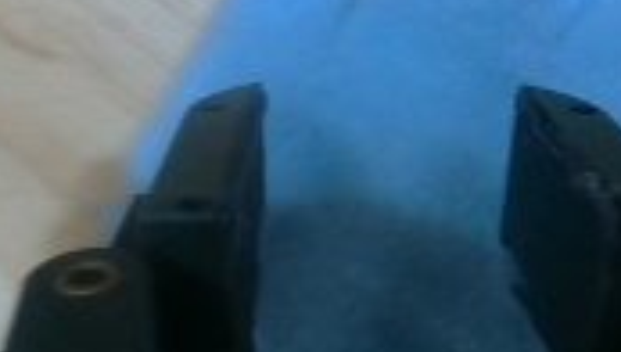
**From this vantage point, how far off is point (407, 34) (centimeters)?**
12.2 centimeters

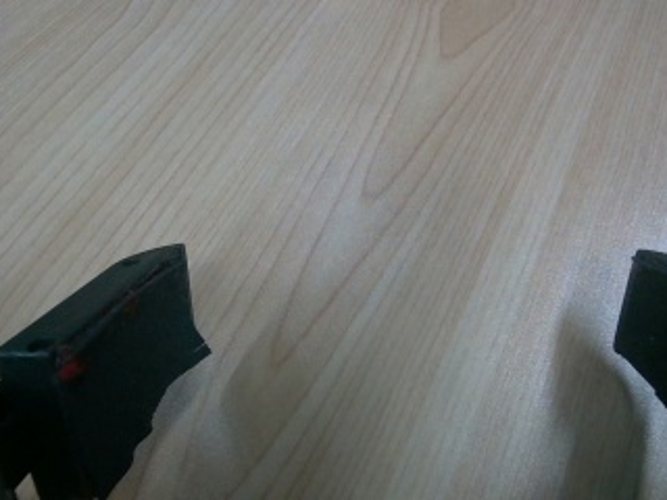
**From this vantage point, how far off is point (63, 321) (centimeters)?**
6.5 centimeters

